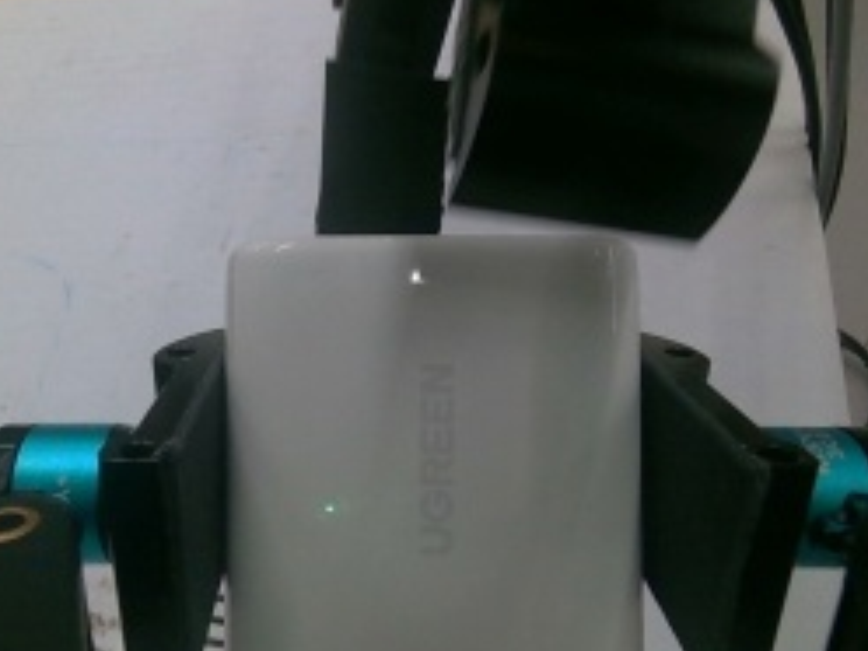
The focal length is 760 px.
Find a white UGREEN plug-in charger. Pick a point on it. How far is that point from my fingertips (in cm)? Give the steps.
Where the fingertips would meet: pixel (418, 432), depth: about 11.4 cm
White UGREEN plug-in charger: pixel (432, 351), depth: about 8.8 cm
Forward = object depth - fingertip depth = 8.8 - 11.4 = -2.6 cm
Right of the fingertips: about -0.1 cm
Down from the fingertips: about -1.1 cm
Total distance = sqrt(forward^2 + right^2 + down^2) = sqrt((-2.6)^2 + (-0.1)^2 + (-1.1)^2) = 2.8 cm
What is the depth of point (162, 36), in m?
0.408
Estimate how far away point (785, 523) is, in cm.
7.1
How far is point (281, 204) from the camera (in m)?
0.335
